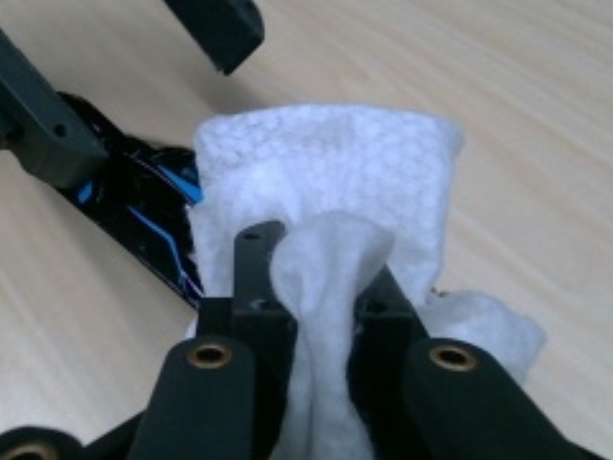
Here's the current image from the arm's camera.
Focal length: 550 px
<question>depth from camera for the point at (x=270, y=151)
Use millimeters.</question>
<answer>Its depth is about 98mm.</answer>
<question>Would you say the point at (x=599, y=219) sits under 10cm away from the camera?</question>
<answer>no</answer>
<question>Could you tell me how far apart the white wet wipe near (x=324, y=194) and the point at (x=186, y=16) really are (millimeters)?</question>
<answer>roughly 111mm</answer>
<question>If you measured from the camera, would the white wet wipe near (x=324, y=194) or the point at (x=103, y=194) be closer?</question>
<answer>Pretty sure it's the white wet wipe near (x=324, y=194).</answer>
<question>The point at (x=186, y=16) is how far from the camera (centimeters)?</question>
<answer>About 17.7cm from the camera.</answer>
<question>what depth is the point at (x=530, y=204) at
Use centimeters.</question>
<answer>Roughly 21.3cm from the viewpoint.</answer>
